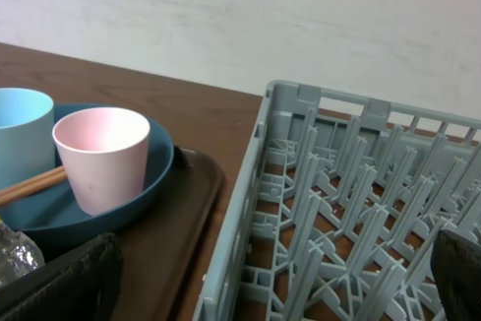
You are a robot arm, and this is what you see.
Suppose an object were set at the exact midpoint of the pink cup seen at (100, 134) and the light-blue cup seen at (7, 148). Would it show up left of the pink cup seen at (100, 134) in the image?
yes
If this photo were rotated a quarter turn anticlockwise, which part would the pink cup seen at (100, 134) end up in, bottom or top?
bottom
In normalised coordinates running from -1 at the right edge to +1 at the left edge, is the light-blue cup seen at (7, 148)'s horizontal coordinate positive or negative?
positive
